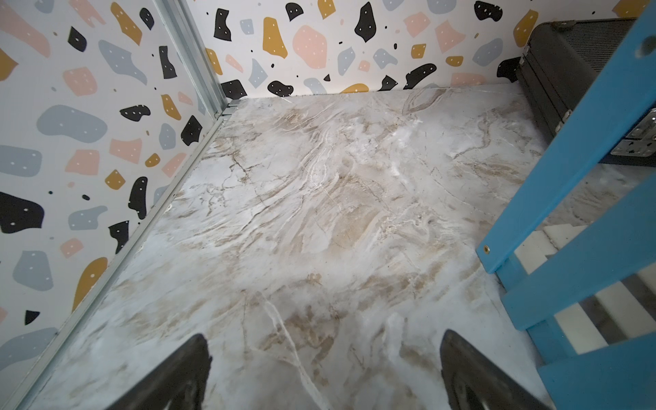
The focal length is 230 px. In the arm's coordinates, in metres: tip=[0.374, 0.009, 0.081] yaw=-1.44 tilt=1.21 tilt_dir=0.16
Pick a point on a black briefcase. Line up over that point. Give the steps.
Black briefcase: at (560, 63)
Spot straight below the gripper: (335, 375)
Gap right in the image ≈ 0.254 m
Gap up in the image ≈ 0.245 m
Image right, in the arm's axes = (cos(yaw), sin(yaw)) = (cos(-1.44), sin(-1.44)) = (0.130, -0.991)
Image up, in the arm's axes = (-sin(yaw), cos(yaw)) = (0.991, 0.130)
Move = gap right × image right + gap up × image up = 0.254 × (0.130, -0.991) + 0.245 × (0.991, 0.130) = (0.276, -0.220) m
Goal = tip + move = (0.374, 0.009) + (0.276, -0.220) = (0.650, -0.211) m
Length of the move = √(0.276² + (-0.220)²) = 0.353 m
Already lined up (within 0.02 m)? 0.353 ≥ 0.02, so no
